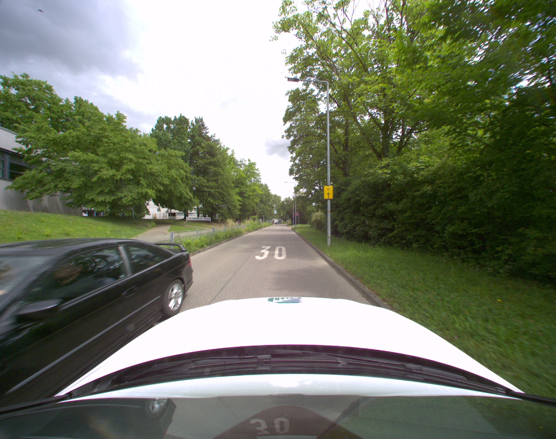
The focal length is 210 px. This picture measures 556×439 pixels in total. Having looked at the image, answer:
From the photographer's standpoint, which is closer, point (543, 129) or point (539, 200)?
point (543, 129)

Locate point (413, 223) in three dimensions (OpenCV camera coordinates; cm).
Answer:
(480, 19, 756)

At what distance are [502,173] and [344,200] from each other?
708 cm

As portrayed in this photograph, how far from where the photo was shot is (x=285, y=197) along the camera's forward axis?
3128 inches

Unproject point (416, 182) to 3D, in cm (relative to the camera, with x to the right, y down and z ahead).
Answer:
(492, -130, 760)

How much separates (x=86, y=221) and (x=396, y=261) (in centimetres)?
2160

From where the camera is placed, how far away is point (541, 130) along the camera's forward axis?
2931 millimetres

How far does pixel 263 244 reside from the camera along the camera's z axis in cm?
1275

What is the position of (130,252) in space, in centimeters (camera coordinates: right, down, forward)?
(-213, 47, 293)

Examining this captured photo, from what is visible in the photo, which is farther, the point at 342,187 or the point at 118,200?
the point at 118,200

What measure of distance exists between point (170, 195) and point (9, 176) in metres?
13.3

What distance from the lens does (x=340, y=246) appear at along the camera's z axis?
8.43 m

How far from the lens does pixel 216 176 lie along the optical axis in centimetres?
3528

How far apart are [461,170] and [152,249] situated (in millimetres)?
7473

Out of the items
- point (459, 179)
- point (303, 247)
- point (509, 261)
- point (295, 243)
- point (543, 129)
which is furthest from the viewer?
point (295, 243)

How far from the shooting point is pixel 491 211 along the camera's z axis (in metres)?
4.67

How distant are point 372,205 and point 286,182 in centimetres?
2886

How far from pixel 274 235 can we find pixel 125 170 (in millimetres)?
14487

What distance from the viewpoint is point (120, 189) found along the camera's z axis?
63.2 feet

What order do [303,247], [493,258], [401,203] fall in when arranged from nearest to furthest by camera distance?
1. [493,258]
2. [401,203]
3. [303,247]

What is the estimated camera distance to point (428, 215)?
22.0ft

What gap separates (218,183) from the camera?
40146 mm
